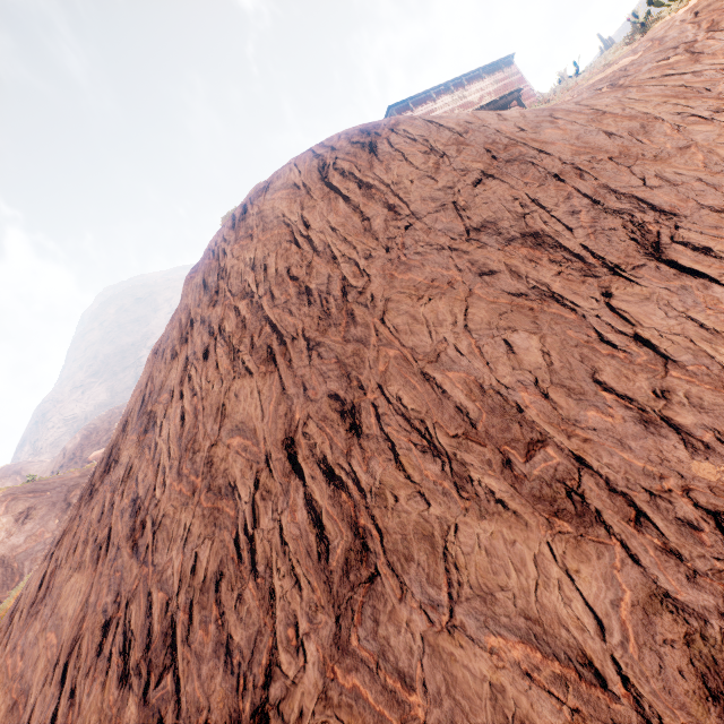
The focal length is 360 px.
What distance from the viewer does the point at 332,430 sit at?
3.97 m

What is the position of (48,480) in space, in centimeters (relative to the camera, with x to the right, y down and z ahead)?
(-2331, 878, 2688)

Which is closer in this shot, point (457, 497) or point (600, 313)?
point (457, 497)

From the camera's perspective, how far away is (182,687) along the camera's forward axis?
3457 mm

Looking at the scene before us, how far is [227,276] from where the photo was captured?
6934 mm

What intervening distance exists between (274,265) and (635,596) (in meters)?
5.75

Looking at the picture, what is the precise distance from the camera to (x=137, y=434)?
7.41 m

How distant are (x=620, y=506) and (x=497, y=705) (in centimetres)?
150

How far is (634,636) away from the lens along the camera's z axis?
210 centimetres

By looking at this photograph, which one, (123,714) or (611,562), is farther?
(123,714)

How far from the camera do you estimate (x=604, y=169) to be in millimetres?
4219

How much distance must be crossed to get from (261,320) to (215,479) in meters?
2.36

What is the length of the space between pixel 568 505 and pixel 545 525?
0.23 meters

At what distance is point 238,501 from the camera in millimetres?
4281

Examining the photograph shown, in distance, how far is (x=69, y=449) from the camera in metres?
60.1

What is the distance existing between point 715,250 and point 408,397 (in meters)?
3.13

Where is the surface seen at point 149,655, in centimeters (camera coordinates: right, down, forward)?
(-228, 315, 389)

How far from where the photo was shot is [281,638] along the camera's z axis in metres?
3.14

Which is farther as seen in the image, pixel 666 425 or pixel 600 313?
pixel 600 313

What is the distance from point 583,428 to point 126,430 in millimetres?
9159

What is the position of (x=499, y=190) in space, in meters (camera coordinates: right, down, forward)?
(1.74, -2.16, 4.57)

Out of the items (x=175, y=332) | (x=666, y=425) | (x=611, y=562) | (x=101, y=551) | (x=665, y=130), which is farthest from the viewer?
(x=175, y=332)

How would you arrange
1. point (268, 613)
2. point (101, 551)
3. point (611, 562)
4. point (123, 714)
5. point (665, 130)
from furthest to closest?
point (101, 551) → point (665, 130) → point (123, 714) → point (268, 613) → point (611, 562)
